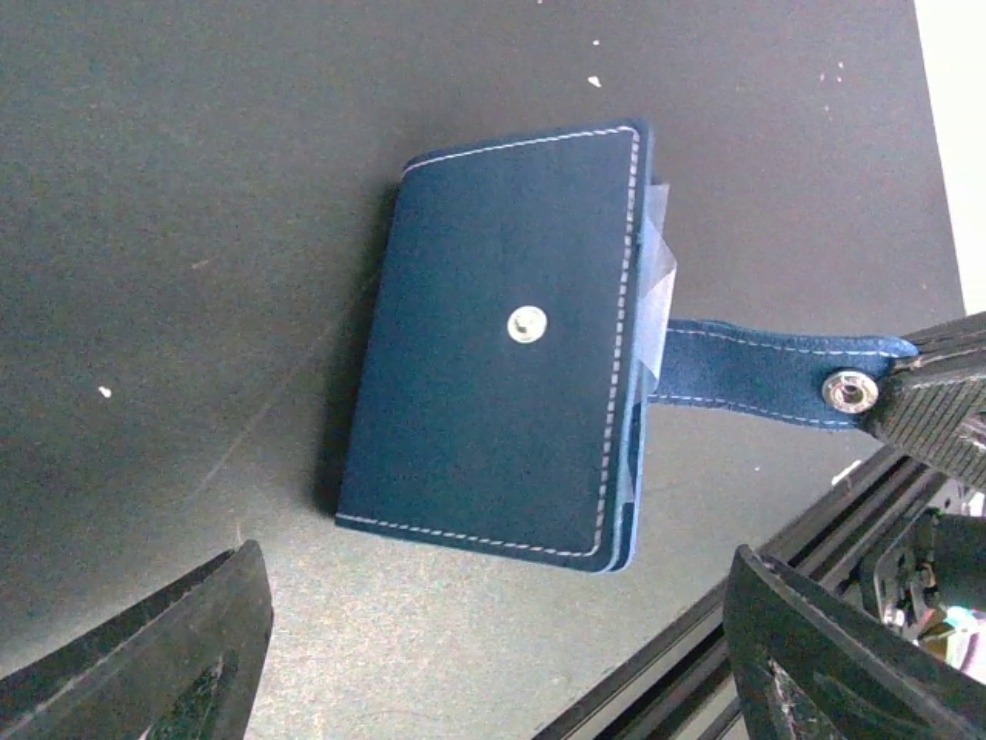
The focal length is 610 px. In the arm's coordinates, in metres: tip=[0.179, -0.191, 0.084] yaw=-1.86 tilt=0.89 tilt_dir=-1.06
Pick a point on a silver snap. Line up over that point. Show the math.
Silver snap: pixel (851, 392)
Spot straight below the gripper: (301, 535)
Offset right in the image ≈ 0.063 m
Offset up in the image ≈ 0.033 m
Image right, in the arm's axes = (cos(yaw), sin(yaw)) = (cos(-1.86), sin(-1.86)) = (-0.285, -0.958)
Image up, in the arm's axes = (-sin(yaw), cos(yaw)) = (0.958, -0.285)
Move = offset right · image right + offset up · image up = 0.063 · (-0.285, -0.958) + 0.033 · (0.958, -0.285) = (0.014, -0.070) m
New position = tip + move = (0.179, -0.191) + (0.014, -0.070) = (0.193, -0.261) m
Distance to move = √(0.014² + (-0.070)²) = 0.071 m
Lined up before the move (within 0.02 m)? 0.071 ≥ 0.02, so no
